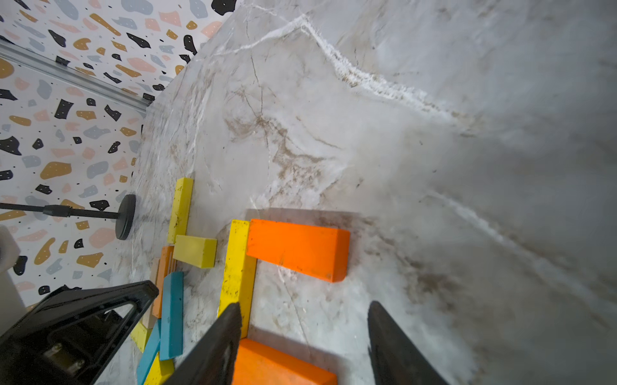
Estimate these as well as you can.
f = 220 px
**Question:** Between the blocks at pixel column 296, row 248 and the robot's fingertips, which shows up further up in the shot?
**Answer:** The blocks at pixel column 296, row 248 is further up in the shot.

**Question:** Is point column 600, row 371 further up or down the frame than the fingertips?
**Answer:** Point column 600, row 371 is further down in the frame.

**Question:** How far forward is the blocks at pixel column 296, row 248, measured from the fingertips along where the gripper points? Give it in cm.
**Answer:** I'd say 5.1 centimeters.

